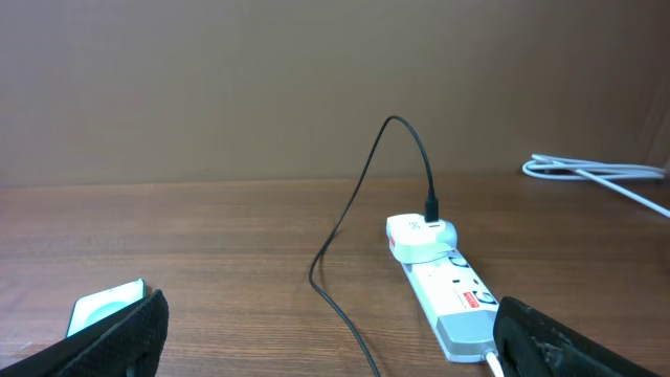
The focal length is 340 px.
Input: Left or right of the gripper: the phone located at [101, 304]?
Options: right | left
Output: left
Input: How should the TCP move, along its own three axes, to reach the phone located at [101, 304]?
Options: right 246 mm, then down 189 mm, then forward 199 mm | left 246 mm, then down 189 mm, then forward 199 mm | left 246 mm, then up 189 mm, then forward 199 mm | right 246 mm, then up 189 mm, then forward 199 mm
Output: left 246 mm, then down 189 mm, then forward 199 mm
